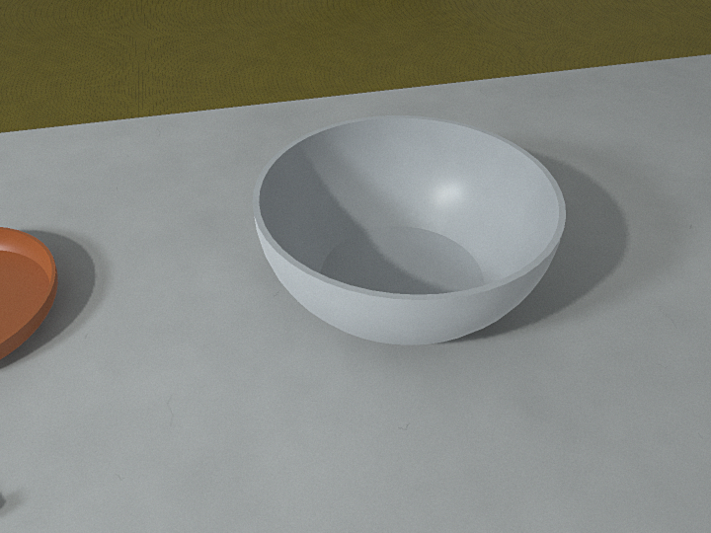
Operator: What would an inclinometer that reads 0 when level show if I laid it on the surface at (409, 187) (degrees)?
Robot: 56
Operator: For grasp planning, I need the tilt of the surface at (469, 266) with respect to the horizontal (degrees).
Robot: 0
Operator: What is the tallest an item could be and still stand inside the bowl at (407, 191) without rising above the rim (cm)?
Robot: 5.0
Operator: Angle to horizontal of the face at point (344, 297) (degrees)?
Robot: 88
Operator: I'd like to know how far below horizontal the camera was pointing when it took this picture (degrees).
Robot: 42
